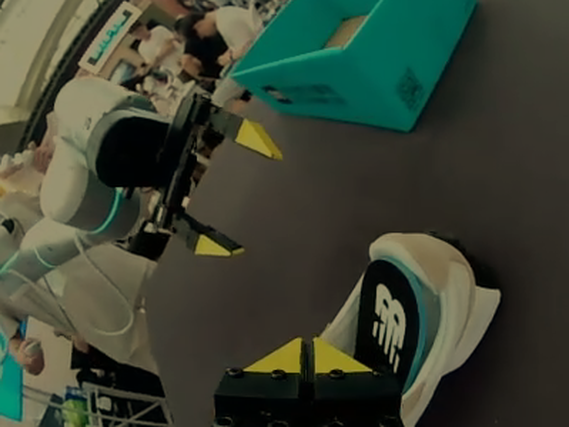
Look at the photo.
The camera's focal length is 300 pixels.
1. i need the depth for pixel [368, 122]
approx. 38.9 centimetres
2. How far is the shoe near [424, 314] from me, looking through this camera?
approx. 14.8 centimetres
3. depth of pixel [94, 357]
approx. 169.2 centimetres
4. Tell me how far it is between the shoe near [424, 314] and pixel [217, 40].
approx. 242.7 centimetres
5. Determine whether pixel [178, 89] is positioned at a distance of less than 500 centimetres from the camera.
yes
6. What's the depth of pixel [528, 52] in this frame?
approx. 23.7 centimetres
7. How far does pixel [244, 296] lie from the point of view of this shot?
approx. 45.4 centimetres
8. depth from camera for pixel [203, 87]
approx. 235.4 centimetres
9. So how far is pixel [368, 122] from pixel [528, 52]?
approx. 24.7 centimetres
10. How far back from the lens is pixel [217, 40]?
approx. 203.0 centimetres
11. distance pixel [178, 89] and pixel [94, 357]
approx. 236.4 centimetres
